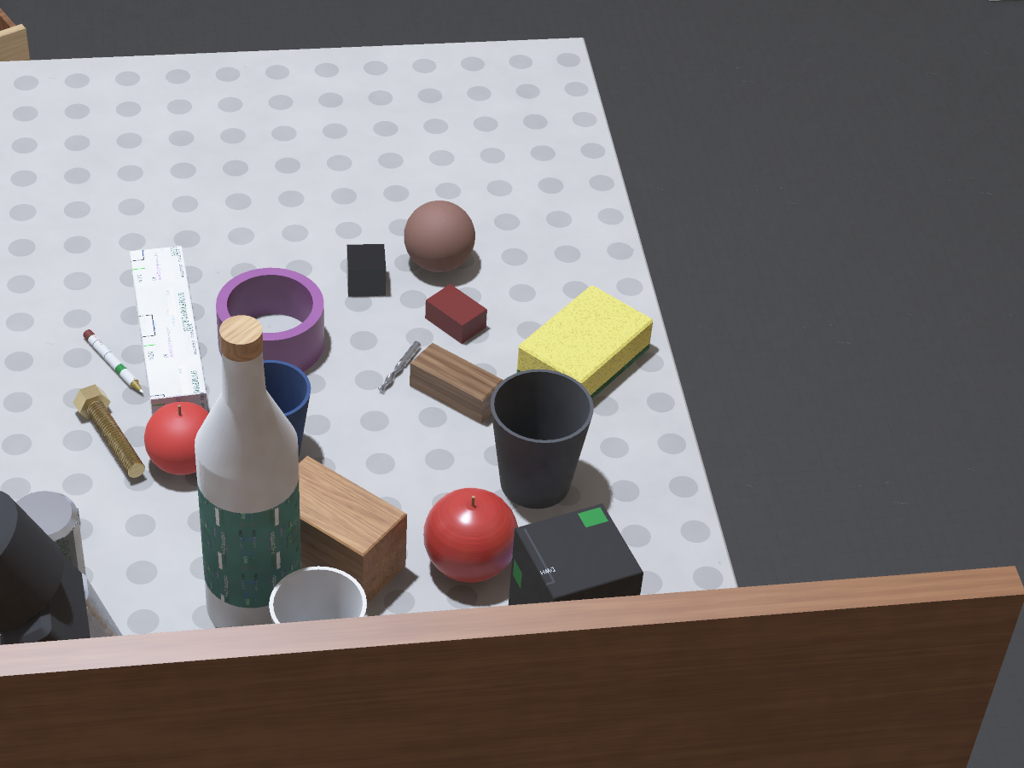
How much further from the camera does the spot at <121, 57> appear to be than the bolt @ <98, 411>? Use a full sentence.
Relative to the bolt @ <98, 411>, the spot at <121, 57> is further back by 0.39 m.
Looking at this photo, is the ball @ <439, 236> farther from the camera than the spot at <227, 528>? True or false?
True.
farther from camera: the spot at <944, 458> than the pen @ <112, 359>? True or false?
True.
Depth of the spot at <61, 506> from the viewer? Use a full sentence.
Measured from the camera, the spot at <61, 506> is 1.60 m away.
distance from camera to the spot at <634, 350>? Use a full sentence.
Along the camera's viewing axis, the spot at <634, 350> is 1.93 m out.
In this picture, how far from the camera is the spot at <350, 96>? Use a full sentence.
The image puts the spot at <350, 96> at a depth of 2.20 m.
The spot at <290, 349> — depth? Use a full sentence.
The camera sees the spot at <290, 349> at a depth of 1.88 m.
